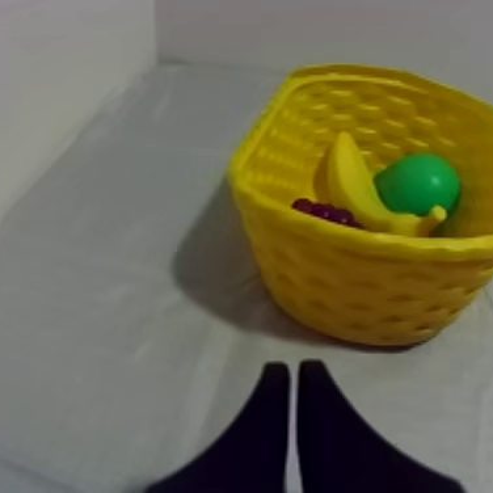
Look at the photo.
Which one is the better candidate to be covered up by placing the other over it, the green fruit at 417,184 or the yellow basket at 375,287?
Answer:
the green fruit
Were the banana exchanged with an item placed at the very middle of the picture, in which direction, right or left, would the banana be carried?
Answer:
left
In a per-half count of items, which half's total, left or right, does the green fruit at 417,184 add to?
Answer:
right
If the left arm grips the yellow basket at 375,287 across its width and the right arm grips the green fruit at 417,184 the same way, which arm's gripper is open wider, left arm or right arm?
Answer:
left arm
